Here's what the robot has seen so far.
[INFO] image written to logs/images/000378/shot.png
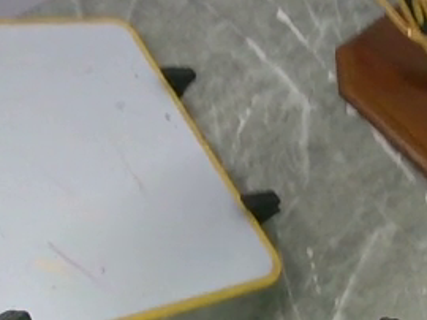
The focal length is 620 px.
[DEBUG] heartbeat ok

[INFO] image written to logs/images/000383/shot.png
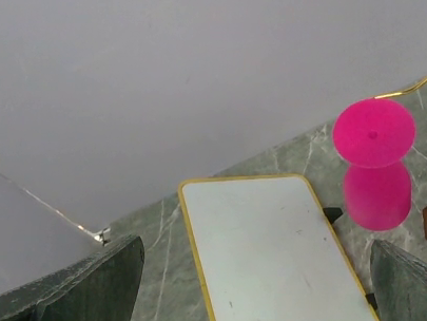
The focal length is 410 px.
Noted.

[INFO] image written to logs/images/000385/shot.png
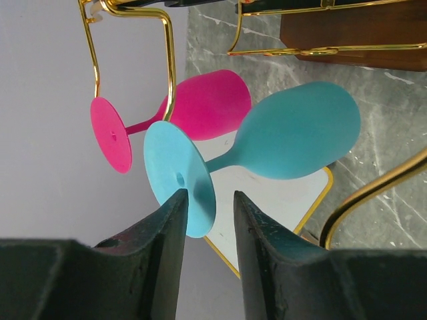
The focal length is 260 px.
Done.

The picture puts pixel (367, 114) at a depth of 0.318 metres.
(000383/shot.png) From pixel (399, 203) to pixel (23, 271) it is 0.504 metres.
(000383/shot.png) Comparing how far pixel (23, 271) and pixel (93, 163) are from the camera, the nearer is pixel (23, 271).
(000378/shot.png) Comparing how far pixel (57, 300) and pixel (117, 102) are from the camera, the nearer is pixel (57, 300).
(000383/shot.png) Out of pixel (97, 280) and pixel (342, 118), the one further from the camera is pixel (342, 118).
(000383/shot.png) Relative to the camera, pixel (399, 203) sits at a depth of 0.441 metres.
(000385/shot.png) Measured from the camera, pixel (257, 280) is 0.086 metres away.
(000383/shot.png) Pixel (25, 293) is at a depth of 0.094 metres.
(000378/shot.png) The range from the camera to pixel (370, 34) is 0.558 metres.
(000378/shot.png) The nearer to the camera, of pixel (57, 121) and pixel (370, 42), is pixel (57, 121).
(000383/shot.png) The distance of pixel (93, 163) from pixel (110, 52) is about 0.201 metres.
